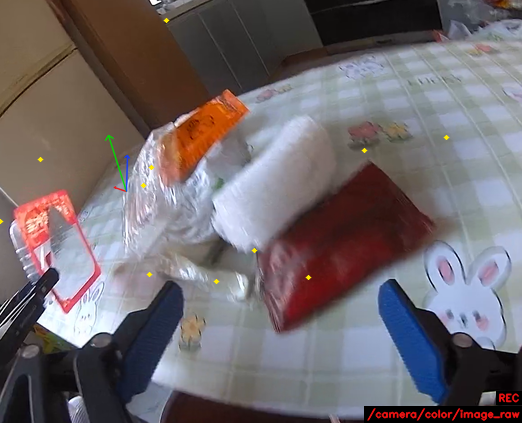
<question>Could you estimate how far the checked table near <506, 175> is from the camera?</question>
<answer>about 189 millimeters</answer>
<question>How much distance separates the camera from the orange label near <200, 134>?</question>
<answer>about 274 millimeters</answer>
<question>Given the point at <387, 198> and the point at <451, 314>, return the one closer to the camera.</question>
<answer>the point at <451, 314></answer>
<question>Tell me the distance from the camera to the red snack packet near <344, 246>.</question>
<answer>about 204 millimeters</answer>
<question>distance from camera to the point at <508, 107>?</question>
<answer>about 231 millimeters</answer>
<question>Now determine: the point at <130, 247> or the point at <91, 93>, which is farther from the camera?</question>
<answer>the point at <91, 93></answer>
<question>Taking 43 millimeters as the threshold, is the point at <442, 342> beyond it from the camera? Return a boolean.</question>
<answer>true</answer>
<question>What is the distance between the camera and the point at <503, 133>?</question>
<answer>about 216 millimeters</answer>
